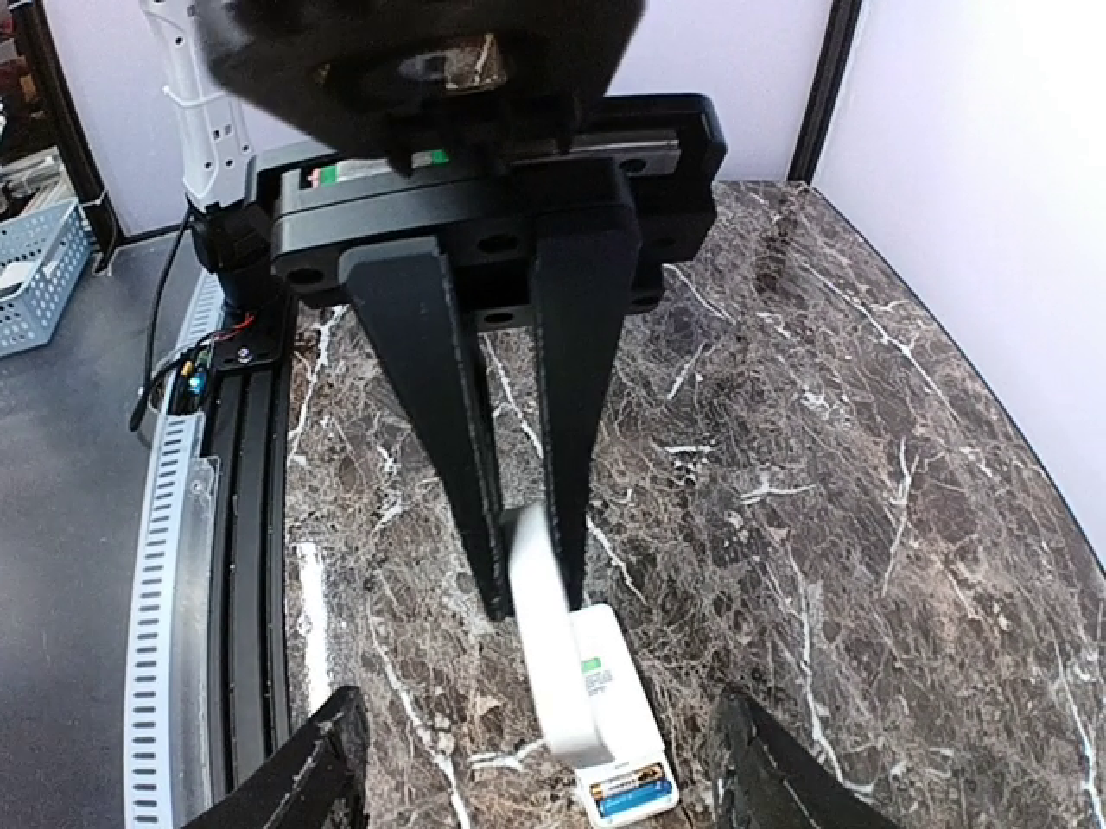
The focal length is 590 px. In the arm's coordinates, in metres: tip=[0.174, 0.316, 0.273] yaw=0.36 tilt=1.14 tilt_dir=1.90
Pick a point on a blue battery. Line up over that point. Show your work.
Blue battery: at (659, 790)
Where the gripper would land: (537, 719)
Gap right in the picture ≈ 0.085 m
Gap up in the picture ≈ -0.001 m
Picture right, in the arm's axes = (cos(yaw), sin(yaw)) = (cos(0.36), sin(0.36)) = (0.936, 0.352)
Picture up, in the arm's axes = (-sin(yaw), cos(yaw)) = (-0.352, 0.936)
Move = gap right · picture right + gap up · picture up = 0.085 · (0.936, 0.352) + (-0.001) · (-0.352, 0.936) = (0.080, 0.029) m
Goal = tip + move = (0.174, 0.316) + (0.080, 0.029) = (0.254, 0.345) m
Distance to move = √(0.080² + 0.029²) = 0.085 m
Lined up before moving (within 0.02 m)? 0.085 ≥ 0.02, so no
